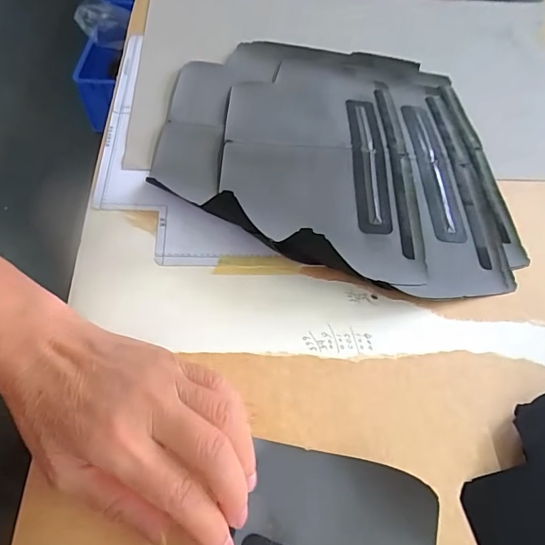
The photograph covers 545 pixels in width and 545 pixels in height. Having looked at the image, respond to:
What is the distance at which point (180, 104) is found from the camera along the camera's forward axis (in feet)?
1.511

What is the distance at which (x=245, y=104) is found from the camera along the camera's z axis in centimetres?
44.8

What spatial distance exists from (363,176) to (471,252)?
11.4 cm

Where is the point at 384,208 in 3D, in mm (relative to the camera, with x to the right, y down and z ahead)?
(96, -54, 371)

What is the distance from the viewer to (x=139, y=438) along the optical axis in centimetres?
20.4

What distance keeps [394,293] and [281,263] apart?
91mm

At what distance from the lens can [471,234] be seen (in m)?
0.376

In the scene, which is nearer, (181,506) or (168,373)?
(181,506)

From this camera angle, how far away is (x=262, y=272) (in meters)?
0.342

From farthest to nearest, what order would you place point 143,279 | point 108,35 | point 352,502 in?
point 108,35 > point 143,279 > point 352,502

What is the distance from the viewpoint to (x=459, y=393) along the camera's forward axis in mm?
301

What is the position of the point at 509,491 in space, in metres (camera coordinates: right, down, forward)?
(0.142, 0.131, 0.259)

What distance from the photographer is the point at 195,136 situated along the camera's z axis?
40.7cm

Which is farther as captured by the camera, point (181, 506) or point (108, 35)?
point (108, 35)

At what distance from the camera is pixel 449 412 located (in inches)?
11.54

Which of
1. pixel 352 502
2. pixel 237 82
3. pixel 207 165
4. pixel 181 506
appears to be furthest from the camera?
pixel 237 82

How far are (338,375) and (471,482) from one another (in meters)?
0.102

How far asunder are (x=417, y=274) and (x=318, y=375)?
0.120m

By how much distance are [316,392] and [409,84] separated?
1.223 ft

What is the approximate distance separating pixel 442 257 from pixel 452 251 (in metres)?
0.013

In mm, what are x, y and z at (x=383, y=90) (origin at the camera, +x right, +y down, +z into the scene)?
(121, -199, 475)

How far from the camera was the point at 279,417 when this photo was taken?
280mm
